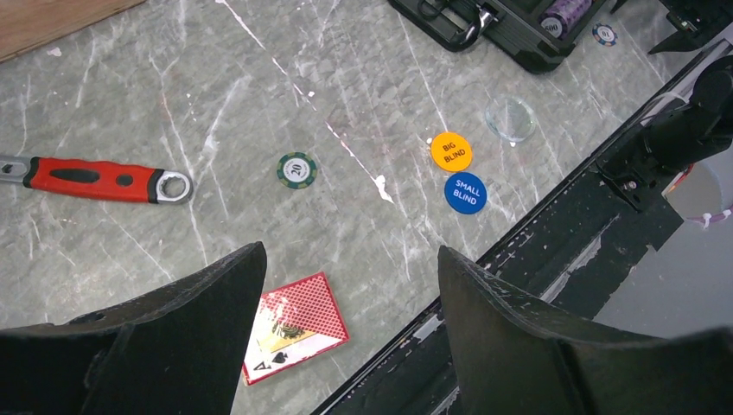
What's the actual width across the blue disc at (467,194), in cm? 5.0 cm
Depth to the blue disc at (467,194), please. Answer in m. 0.410 m
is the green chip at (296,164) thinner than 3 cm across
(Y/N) N
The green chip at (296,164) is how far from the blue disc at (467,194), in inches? 7.3 in
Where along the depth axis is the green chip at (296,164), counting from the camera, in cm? 38.4 cm
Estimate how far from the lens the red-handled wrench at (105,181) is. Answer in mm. 330 mm
